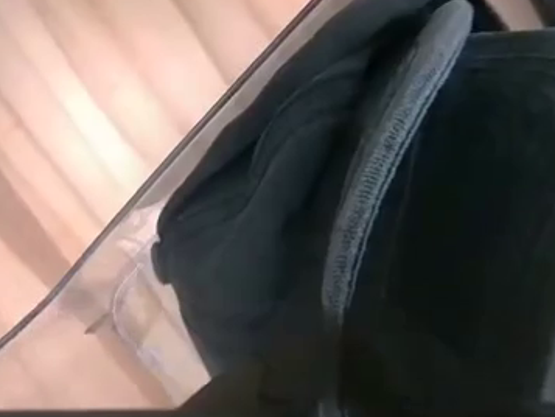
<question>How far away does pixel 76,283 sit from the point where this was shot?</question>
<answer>Somewhere near 258 millimeters.</answer>
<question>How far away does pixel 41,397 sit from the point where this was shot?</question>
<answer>Somewhere near 272 millimeters.</answer>
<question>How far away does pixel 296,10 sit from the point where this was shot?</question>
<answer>Somewhere near 228 millimeters.</answer>
